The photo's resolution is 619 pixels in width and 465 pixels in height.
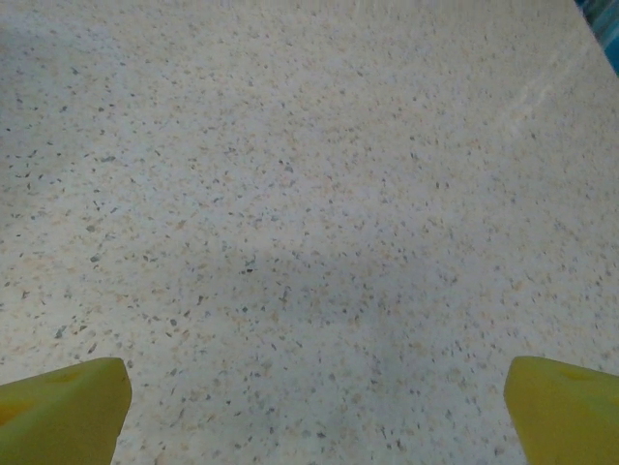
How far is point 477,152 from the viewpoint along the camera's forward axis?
0.855ft

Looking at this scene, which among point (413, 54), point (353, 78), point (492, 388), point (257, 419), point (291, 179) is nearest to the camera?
point (257, 419)

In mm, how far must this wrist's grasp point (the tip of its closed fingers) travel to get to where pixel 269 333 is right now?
90

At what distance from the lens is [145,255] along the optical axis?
18.8 centimetres

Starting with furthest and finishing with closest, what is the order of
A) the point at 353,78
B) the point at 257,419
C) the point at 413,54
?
the point at 413,54, the point at 353,78, the point at 257,419

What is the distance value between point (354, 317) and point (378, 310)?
0.014 metres

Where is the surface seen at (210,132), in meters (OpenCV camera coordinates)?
(-0.061, -0.063, 0.231)

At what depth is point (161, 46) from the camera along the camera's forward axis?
0.260m

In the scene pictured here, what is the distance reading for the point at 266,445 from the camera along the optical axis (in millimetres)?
158

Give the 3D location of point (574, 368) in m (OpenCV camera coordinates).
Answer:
(0.058, 0.029, 0.083)

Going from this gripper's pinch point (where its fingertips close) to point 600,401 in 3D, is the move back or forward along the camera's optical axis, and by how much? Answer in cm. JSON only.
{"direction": "back", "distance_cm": 2.5}

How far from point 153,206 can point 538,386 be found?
0.608 ft

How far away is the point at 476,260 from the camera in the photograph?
0.716 feet

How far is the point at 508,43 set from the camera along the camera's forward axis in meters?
0.332

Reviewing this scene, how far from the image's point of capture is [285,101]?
0.253 meters

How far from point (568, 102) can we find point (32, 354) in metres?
0.392

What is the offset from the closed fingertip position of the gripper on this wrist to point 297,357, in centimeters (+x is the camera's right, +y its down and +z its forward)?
(-0.8, 2.2, 8.3)

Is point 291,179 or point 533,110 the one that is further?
point 533,110

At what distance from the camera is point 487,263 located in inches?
8.60

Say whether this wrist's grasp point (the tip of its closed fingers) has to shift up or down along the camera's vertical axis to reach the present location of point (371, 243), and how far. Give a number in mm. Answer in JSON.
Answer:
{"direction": "up", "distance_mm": 31}

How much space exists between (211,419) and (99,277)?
0.085m

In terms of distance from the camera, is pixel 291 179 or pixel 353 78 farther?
pixel 353 78

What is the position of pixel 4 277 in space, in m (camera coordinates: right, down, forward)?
(-0.141, 0.019, 0.172)

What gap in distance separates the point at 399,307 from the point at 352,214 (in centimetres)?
5.9

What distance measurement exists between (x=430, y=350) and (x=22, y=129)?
0.251 metres

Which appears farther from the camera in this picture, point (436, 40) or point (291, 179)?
point (436, 40)

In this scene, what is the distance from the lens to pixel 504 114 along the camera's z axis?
284 millimetres
